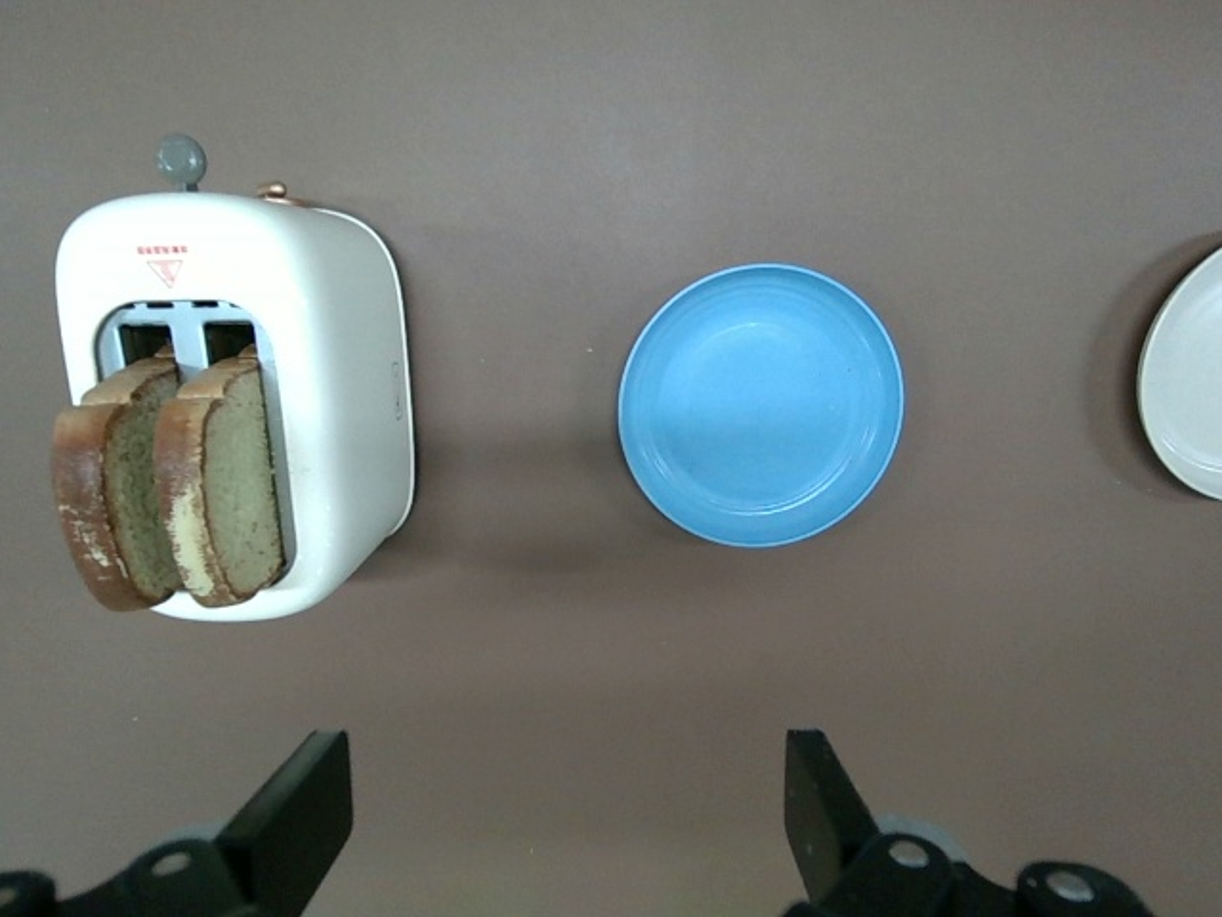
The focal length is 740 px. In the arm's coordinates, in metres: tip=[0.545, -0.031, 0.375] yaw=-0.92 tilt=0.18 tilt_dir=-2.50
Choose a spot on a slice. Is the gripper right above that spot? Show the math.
Slice: pixel (104, 434)
Going straight down, the gripper lands at: (602, 412)
Gap right in the picture ≈ -0.203 m
Gap up in the picture ≈ 0.040 m, ignoring height (the point only appears below the landing spot because of the viewpoint)
Picture right, in the arm's axes = (cos(yaw), sin(yaw)) = (cos(-0.92), sin(-0.92)) = (0.606, -0.796)
Picture up, in the arm's axes = (-sin(yaw), cos(yaw)) = (0.796, 0.606)
Move = gap right × picture right + gap up × picture up = -0.203 × (0.606, -0.796) + 0.040 × (0.796, 0.606) = (-0.091, 0.186) m
Goal = tip + move = (0.545, -0.031) + (-0.091, 0.186) = (0.454, 0.155) m
Distance to move = √((-0.091)² + 0.186²) = 0.207 m
Lined up (within 0.02 m)? 0.207 ≥ 0.02, so no
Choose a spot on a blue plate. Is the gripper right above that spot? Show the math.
Blue plate: pixel (760, 392)
Going straight down, the gripper lands at: (602, 412)
Gap right in the picture ≈ 0.112 m
Gap up in the picture ≈ 0.012 m
Picture right, in the arm's axes = (cos(yaw), sin(yaw)) = (cos(-0.92), sin(-0.92)) = (0.606, -0.796)
Picture up, in the arm's axes = (-sin(yaw), cos(yaw)) = (0.796, 0.606)
Move = gap right × picture right + gap up × picture up = 0.112 × (0.606, -0.796) + 0.012 × (0.796, 0.606) = (0.077, -0.082) m
Goal = tip + move = (0.545, -0.031) + (0.077, -0.082) = (0.622, -0.113) m
Distance to move = √(0.077² + (-0.082)²) = 0.112 m
Lined up (within 0.02 m)? 0.112 ≥ 0.02, so no
